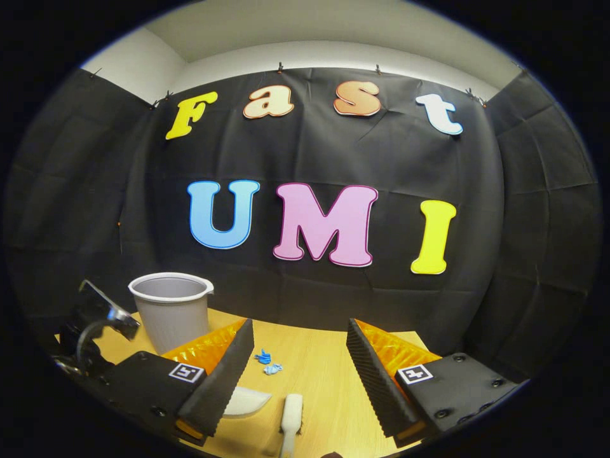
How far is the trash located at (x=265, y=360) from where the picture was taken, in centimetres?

about 46.2 centimetres

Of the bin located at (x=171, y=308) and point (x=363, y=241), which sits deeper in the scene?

point (x=363, y=241)

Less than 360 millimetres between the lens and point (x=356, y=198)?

no

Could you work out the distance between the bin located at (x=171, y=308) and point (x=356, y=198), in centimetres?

about 67.8 centimetres

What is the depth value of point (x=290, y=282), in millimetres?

about 755 millimetres

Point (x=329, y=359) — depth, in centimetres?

about 50.5 centimetres

